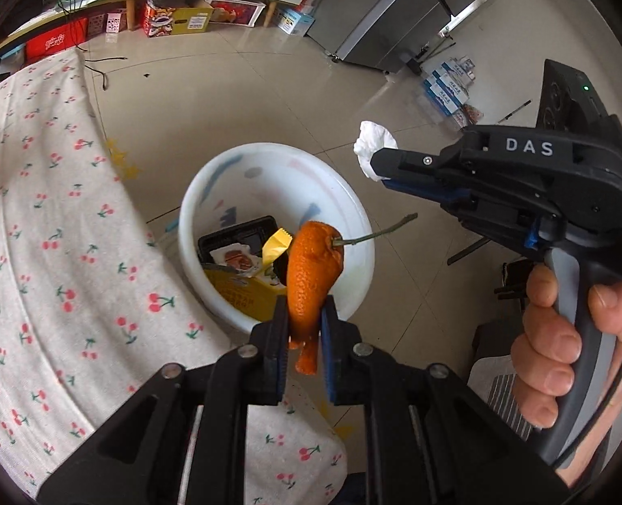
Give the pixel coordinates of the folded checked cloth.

not found

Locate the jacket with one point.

no jacket in view

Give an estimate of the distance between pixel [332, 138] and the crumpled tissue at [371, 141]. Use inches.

29.2 inches

